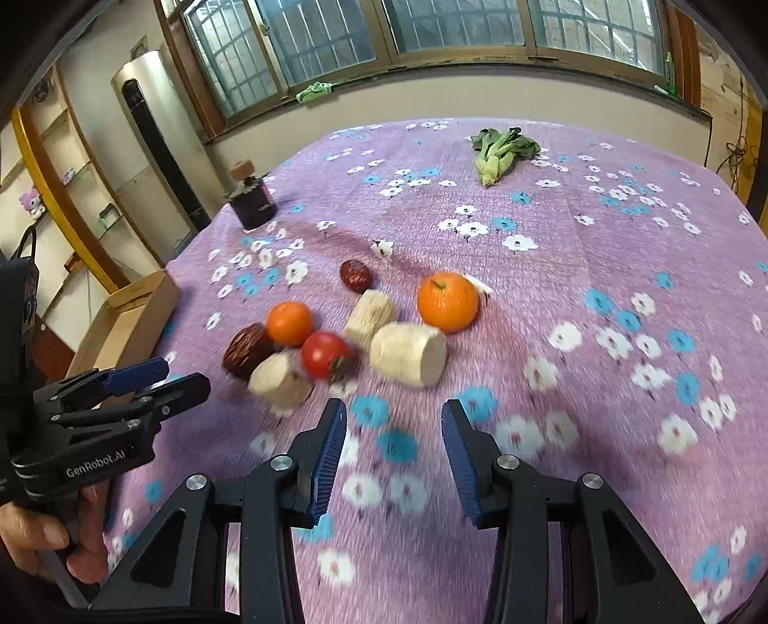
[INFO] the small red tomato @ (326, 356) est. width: 30 mm
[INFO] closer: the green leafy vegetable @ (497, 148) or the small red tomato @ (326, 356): The small red tomato
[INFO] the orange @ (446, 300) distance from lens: 161 mm
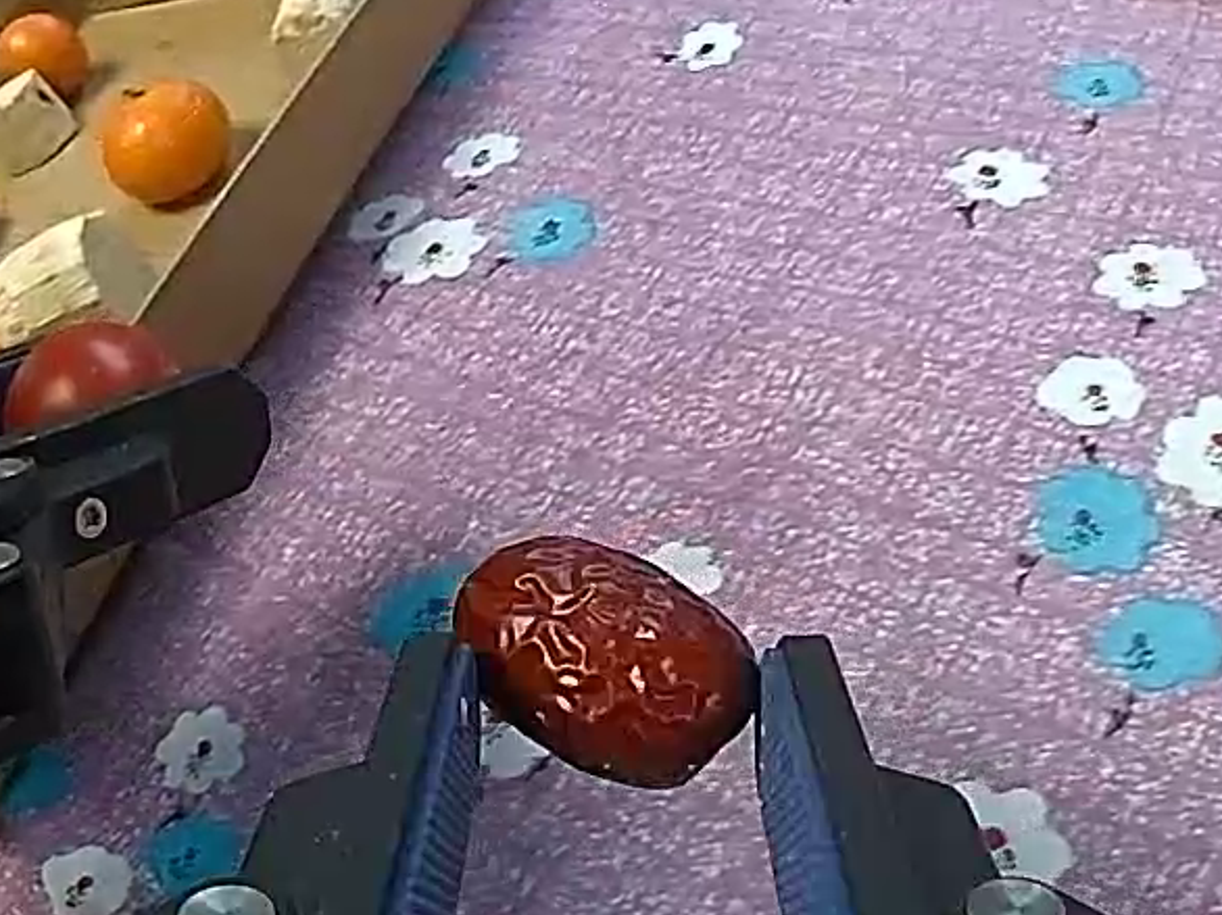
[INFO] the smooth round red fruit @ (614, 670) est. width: 21 mm
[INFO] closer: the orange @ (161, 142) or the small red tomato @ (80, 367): The small red tomato
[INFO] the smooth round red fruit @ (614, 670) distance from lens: 117 mm
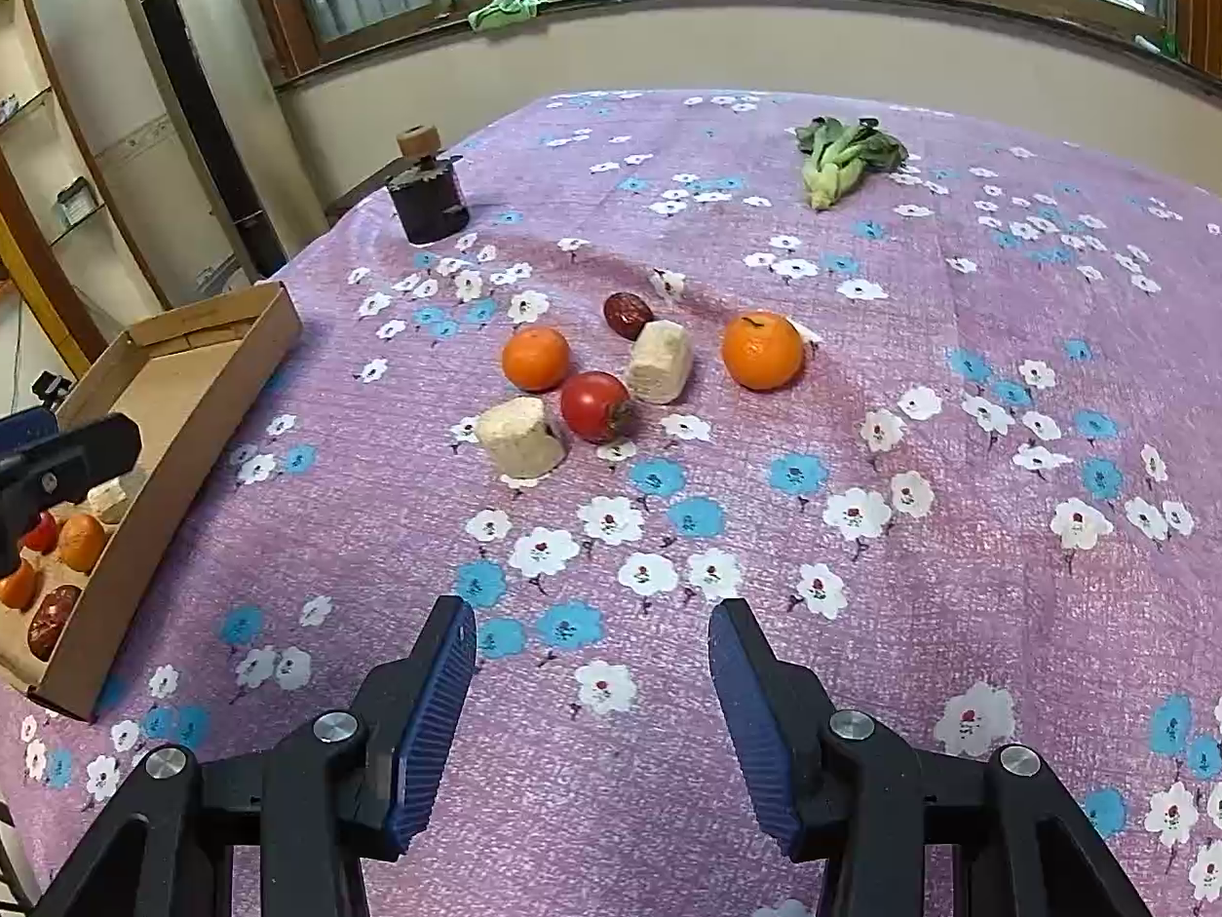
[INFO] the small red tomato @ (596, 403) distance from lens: 245 mm
